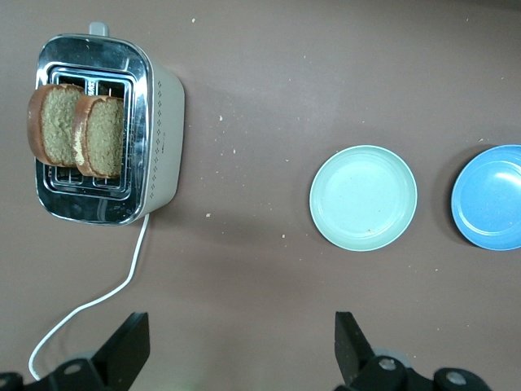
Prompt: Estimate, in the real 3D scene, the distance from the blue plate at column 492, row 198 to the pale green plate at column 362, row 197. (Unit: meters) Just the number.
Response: 0.241

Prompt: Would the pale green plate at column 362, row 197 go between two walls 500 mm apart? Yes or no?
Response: Yes.

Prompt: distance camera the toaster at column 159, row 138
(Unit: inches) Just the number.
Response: 17.7

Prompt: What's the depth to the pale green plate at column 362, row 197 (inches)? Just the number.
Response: 23.3

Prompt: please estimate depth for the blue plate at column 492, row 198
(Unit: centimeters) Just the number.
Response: 58.4

